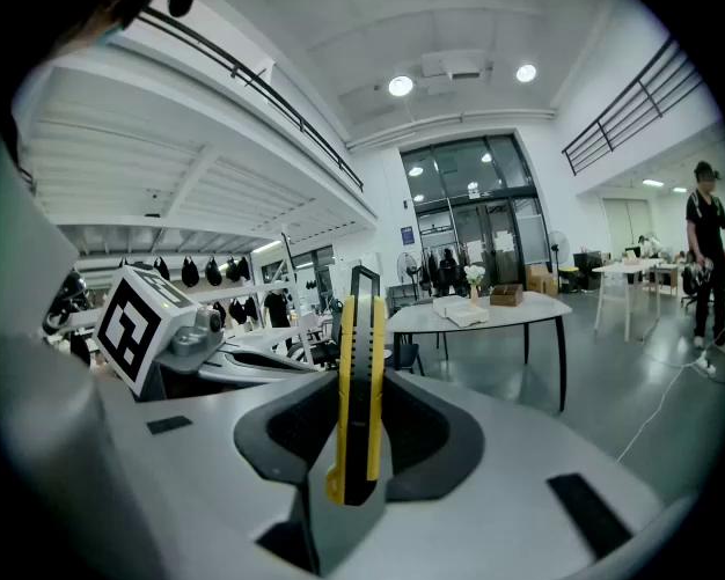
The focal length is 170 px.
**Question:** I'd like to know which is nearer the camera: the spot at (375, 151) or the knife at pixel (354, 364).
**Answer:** knife at pixel (354, 364)

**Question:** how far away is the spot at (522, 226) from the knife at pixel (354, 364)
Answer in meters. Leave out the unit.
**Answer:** 5.59

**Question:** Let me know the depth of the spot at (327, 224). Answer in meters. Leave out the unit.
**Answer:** 4.28

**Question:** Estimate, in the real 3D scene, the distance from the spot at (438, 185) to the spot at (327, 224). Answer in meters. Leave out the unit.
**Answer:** 3.17

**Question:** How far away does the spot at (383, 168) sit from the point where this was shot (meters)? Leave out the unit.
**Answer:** 4.18

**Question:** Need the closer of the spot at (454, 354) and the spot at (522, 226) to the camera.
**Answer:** spot at (454, 354)

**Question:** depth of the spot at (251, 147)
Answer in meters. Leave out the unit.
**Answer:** 1.22

